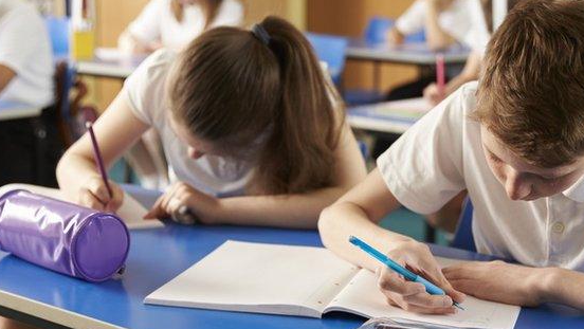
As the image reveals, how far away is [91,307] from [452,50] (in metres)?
4.12

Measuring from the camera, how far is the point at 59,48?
468cm

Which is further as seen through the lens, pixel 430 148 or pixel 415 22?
pixel 415 22

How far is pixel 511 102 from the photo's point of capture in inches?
52.5

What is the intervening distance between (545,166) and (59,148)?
2281 mm

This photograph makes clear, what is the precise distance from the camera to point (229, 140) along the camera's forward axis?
1.86 metres

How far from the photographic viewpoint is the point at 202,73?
1831 millimetres

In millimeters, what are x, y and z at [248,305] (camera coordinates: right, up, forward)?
(-53, -170, 1420)

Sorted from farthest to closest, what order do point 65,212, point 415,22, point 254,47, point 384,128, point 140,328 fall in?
1. point 415,22
2. point 384,128
3. point 254,47
4. point 65,212
5. point 140,328

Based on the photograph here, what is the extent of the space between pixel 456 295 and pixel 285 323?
0.22 meters

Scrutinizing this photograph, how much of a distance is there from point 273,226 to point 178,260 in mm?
280

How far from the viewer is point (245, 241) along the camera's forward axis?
1.81 metres

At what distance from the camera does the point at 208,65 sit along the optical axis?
184cm

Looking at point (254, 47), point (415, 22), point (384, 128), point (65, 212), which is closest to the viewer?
point (65, 212)

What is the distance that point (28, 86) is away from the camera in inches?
134

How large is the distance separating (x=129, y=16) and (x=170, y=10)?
5.96 ft

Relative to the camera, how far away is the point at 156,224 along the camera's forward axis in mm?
1901

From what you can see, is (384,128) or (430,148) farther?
(384,128)

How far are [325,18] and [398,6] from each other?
615 millimetres

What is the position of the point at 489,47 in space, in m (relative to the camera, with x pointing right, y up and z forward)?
(0.24, 0.14, 1.42)

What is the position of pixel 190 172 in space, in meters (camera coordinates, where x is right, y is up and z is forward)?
(-0.19, -0.02, 2.20)

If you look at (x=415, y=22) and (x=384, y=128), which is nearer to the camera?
(x=384, y=128)

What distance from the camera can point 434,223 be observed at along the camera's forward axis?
308 cm
